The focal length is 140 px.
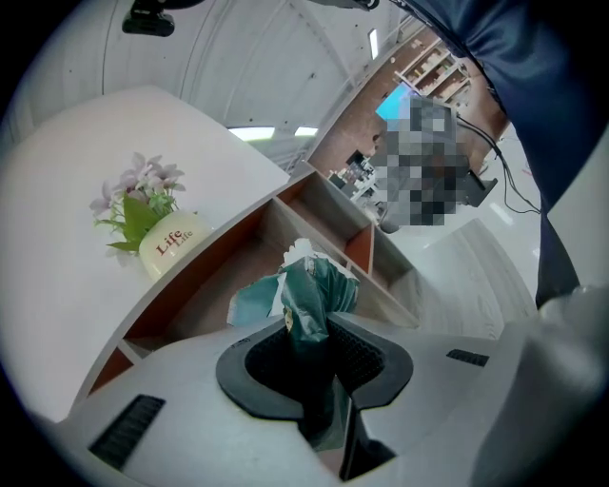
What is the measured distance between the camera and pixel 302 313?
9.6 cm

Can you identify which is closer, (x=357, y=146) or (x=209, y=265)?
(x=209, y=265)

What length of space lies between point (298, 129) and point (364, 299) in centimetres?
400.7

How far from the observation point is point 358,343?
0.071 metres

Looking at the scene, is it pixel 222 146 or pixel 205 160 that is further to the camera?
pixel 222 146

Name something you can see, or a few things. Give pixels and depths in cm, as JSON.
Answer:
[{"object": "tissue pack", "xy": [310, 297], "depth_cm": 10.4}]

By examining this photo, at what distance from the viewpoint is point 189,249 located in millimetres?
152

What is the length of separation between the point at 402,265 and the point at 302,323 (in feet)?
2.003

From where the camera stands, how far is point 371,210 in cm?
269.6

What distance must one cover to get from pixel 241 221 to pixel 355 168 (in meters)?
2.679

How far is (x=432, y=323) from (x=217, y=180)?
2.556ft

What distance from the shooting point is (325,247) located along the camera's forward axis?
0.988 feet

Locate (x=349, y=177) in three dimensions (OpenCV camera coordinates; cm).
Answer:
(74.4, -114.7, 243.7)

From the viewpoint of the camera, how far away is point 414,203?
0.164 meters

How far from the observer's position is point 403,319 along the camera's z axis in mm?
354

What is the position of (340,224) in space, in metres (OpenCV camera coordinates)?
(0.122, -0.060, 0.548)

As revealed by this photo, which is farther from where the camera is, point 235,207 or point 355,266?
point 235,207

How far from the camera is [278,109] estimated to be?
2.122 m
